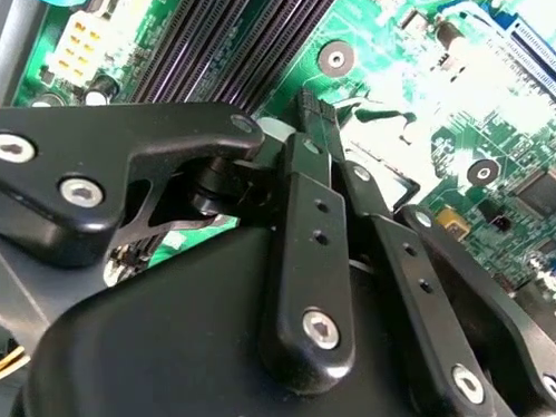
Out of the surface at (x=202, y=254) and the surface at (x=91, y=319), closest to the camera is the surface at (x=91, y=319).
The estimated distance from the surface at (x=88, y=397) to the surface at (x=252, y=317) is 3 cm.
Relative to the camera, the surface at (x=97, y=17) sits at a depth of 13 cm.
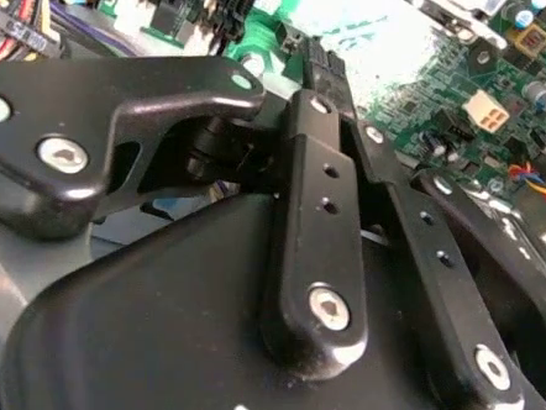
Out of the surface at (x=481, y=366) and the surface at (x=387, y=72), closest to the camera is the surface at (x=481, y=366).
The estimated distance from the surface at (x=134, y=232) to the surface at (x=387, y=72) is 14 cm.
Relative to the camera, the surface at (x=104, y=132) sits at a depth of 8 cm.
